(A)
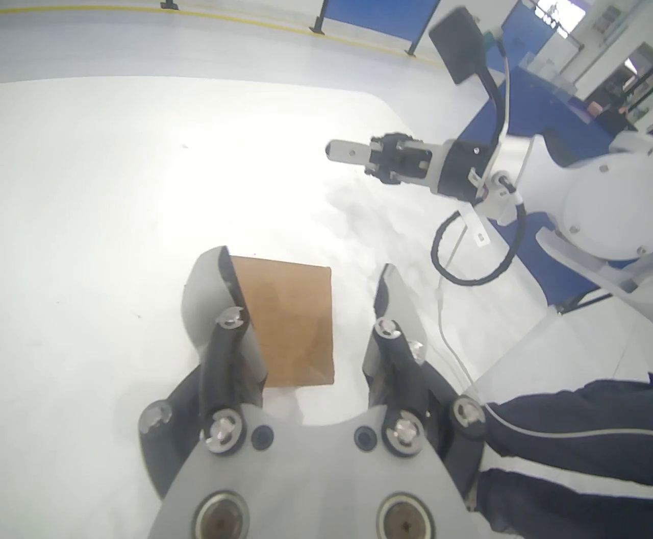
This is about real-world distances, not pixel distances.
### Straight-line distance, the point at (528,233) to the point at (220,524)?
They're about 56.8 cm apart.

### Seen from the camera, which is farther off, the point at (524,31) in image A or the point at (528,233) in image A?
Farther: the point at (524,31) in image A

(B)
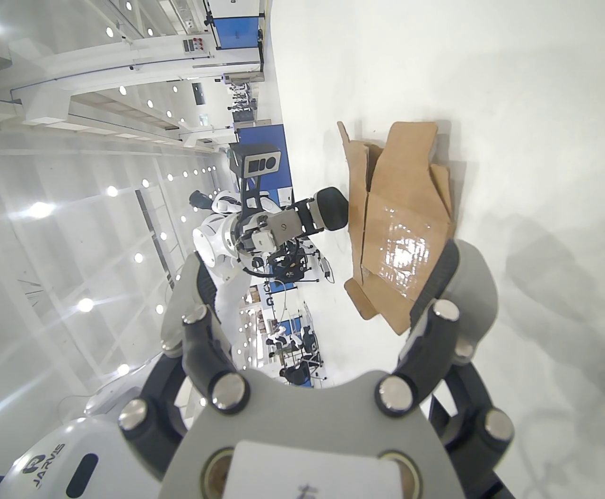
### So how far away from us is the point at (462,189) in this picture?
Roughly 13.1 cm.

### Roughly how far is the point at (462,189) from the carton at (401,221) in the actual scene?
Around 4.7 cm.

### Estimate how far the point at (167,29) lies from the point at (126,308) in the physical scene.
roughly 651.0 cm

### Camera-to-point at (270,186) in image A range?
Close to 33.2 cm.

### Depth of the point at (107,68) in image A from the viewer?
Estimated at 133.9 cm.

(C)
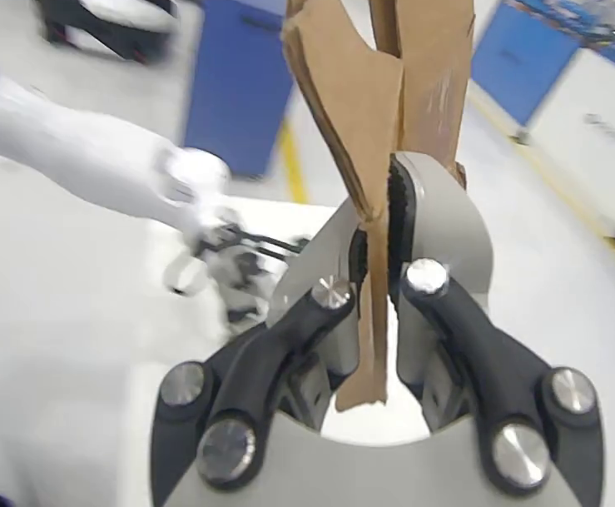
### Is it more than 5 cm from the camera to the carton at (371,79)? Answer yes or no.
Yes

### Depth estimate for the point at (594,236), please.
291.2 cm, roughly.

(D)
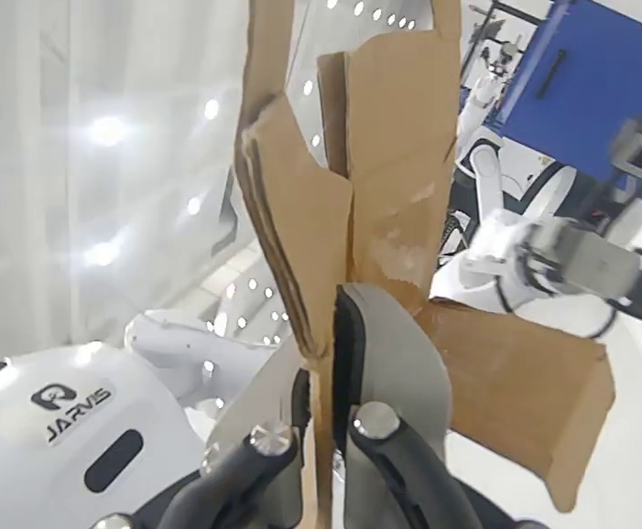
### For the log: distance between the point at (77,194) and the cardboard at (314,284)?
~518.3 cm

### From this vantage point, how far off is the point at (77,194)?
Somewhere near 458.7 cm.

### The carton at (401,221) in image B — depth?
The camera is 17.2 cm from the carton at (401,221) in image B.

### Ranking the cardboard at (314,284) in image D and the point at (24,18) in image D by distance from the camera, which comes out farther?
I think the point at (24,18) in image D.

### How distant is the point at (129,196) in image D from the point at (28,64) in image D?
About 180.5 cm apart.

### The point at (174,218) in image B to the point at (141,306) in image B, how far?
That's roughly 269.2 cm.

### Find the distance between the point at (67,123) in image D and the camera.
Close to 417.7 cm.

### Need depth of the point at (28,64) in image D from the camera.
It's about 363.2 cm away.

